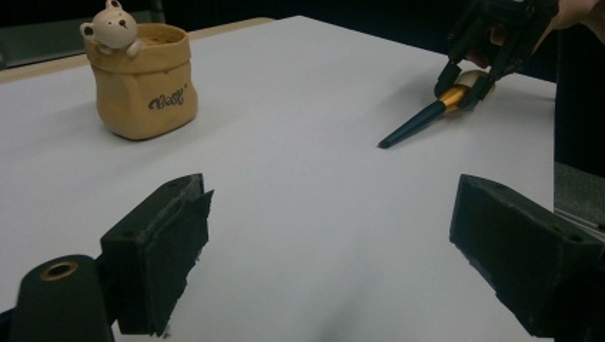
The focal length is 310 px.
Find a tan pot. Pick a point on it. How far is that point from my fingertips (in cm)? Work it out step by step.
Where the fingertips would meet: at (330, 188), depth ≈ 11.2 cm
Tan pot: at (146, 89), depth ≈ 24.3 cm
Forward = object depth - fingertip depth = 24.3 - 11.2 = 13.1 cm
Right of the fingertips ≈ -13.3 cm
Down from the fingertips ≈ -7.1 cm
Straight-line distance = √(forward² + right² + down²) = √(13.1² + (-13.3)² + (-7.1)²) = 20.0 cm
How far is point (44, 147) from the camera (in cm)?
25.2
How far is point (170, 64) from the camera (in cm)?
24.9
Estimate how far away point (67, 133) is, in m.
0.27
